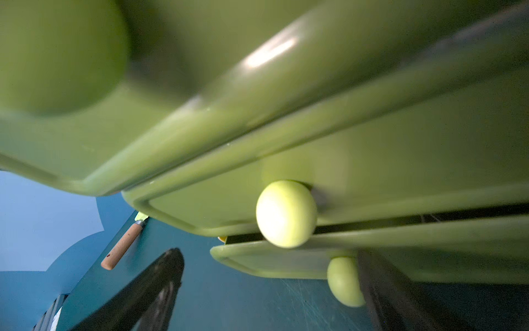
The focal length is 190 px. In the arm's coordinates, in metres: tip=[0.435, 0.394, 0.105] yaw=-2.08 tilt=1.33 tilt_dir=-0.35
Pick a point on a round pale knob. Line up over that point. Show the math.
Round pale knob: at (285, 210)
Going straight down, the gripper lands at: (327, 299)
Gap right in the picture: about 0.032 m (as if seen from straight overhead; perspective puts the point's pixel left of the landing spot)
Gap up in the picture: about -0.002 m
Picture right, in the arm's axes = (cos(yaw), sin(yaw)) = (cos(-2.08), sin(-2.08)) = (-0.487, -0.873)
Picture up, in the arm's axes = (-sin(yaw), cos(yaw)) = (0.873, -0.487)
Move = gap right * picture right + gap up * picture up = 0.032 * (-0.487, -0.873) + (-0.002) * (0.873, -0.487) = (-0.017, -0.027) m
Target = tip + move = (0.435, 0.394) + (-0.017, -0.027) = (0.418, 0.367) m
Distance to move = sqrt((-0.017)^2 + (-0.027)^2) = 0.032 m
Lined up already (within 0.02 m)? 0.032 >= 0.02, so no
